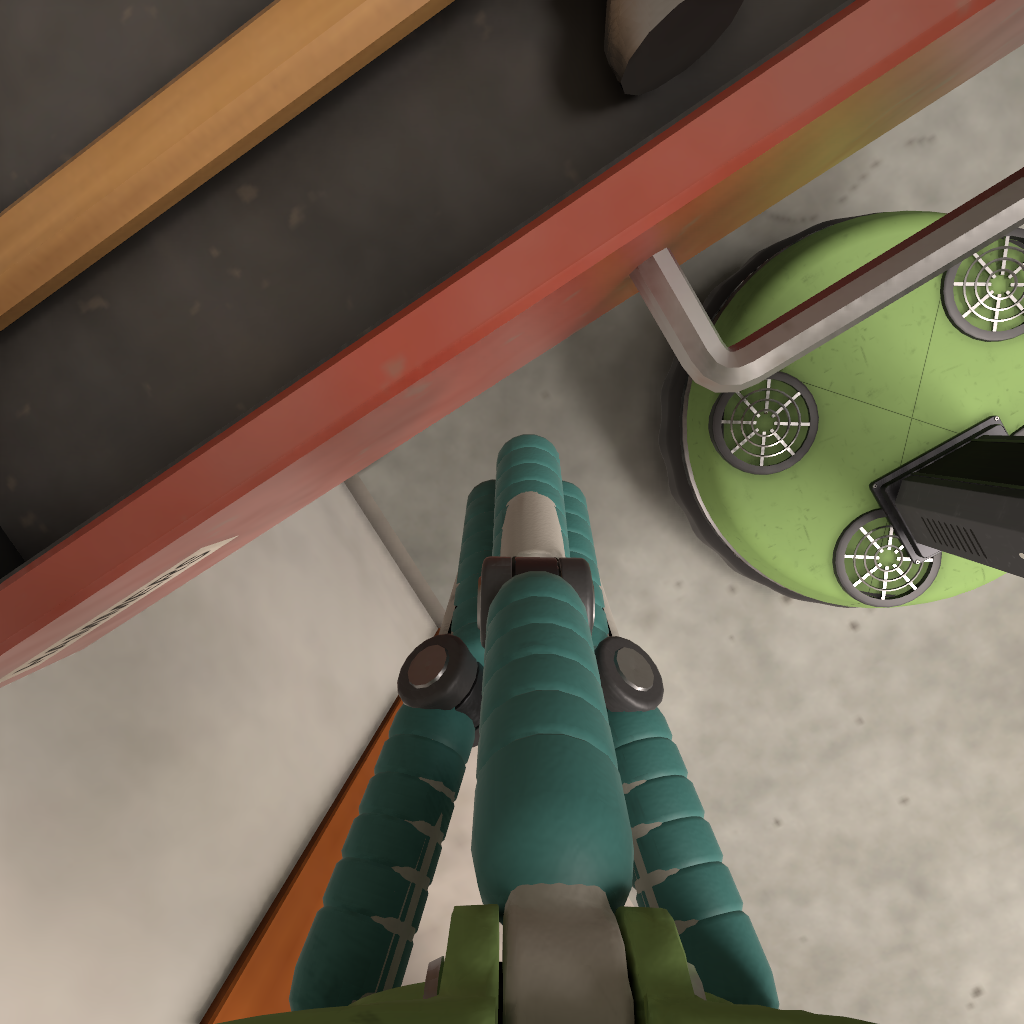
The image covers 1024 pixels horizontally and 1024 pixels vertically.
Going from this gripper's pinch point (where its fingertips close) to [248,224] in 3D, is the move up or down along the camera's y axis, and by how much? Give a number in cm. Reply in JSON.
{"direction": "up", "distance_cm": 9.8}

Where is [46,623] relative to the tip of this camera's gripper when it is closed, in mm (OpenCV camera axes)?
(-114, 26, 12)

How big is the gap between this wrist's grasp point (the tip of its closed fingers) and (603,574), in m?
0.975

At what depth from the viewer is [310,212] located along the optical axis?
201 millimetres

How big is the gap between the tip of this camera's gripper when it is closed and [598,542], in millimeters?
961

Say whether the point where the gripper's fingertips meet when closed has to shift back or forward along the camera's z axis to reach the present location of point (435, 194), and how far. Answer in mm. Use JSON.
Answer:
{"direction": "forward", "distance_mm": 66}

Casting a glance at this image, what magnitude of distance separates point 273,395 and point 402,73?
127 millimetres

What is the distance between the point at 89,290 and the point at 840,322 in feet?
0.786

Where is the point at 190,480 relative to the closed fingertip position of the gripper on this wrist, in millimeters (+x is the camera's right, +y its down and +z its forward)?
(-75, -8, 2)

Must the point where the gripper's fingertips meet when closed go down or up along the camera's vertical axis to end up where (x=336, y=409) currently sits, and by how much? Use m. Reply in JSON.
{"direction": "up", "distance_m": 0.022}

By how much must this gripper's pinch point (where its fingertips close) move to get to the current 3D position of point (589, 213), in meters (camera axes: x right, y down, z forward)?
(0.012, -0.060, -0.012)

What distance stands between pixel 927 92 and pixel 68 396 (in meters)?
0.286

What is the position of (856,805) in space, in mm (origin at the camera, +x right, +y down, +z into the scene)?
(635, 541, 1109)

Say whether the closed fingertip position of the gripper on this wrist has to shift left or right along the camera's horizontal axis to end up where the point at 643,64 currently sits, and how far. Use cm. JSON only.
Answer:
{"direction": "right", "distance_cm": 3.4}

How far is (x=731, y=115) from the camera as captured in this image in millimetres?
114

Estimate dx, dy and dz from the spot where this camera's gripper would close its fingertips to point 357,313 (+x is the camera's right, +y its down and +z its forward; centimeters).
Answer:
(-5.6, -6.8, 7.3)

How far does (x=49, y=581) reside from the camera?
5.49 inches

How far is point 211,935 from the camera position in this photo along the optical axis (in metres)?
0.420

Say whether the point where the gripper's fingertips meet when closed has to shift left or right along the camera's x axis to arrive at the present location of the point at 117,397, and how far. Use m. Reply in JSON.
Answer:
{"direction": "left", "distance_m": 0.145}

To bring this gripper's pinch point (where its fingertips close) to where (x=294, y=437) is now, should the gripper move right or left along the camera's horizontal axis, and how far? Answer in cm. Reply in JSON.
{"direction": "left", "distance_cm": 5.0}
